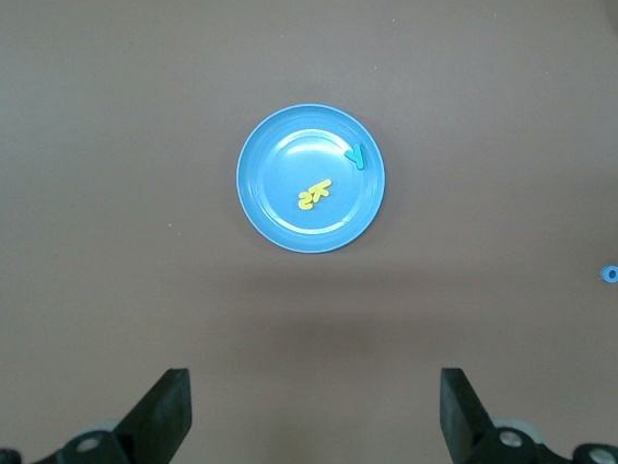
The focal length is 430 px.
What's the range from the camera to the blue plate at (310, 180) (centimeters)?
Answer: The depth is 58 cm.
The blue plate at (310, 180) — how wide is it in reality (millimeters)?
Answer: About 196 mm.
